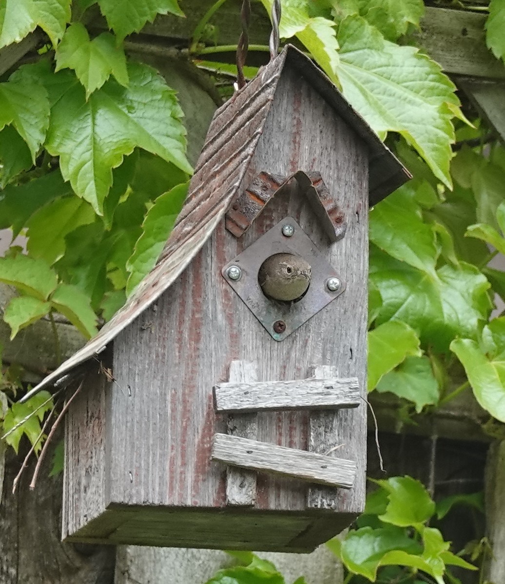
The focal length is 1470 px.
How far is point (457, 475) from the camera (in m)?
1.324
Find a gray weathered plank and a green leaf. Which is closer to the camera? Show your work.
Gray weathered plank: pixel (244, 429), depth ≈ 81.1 cm
Green leaf: pixel (398, 92), depth ≈ 101.1 cm
Comparison: 81.1 < 101.1
Closer: gray weathered plank
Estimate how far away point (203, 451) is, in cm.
81.2
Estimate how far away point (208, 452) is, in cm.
81.2
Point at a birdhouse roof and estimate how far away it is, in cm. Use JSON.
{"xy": [225, 185], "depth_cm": 83.5}
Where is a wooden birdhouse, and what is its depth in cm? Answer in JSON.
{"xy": [240, 341], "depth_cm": 82.7}
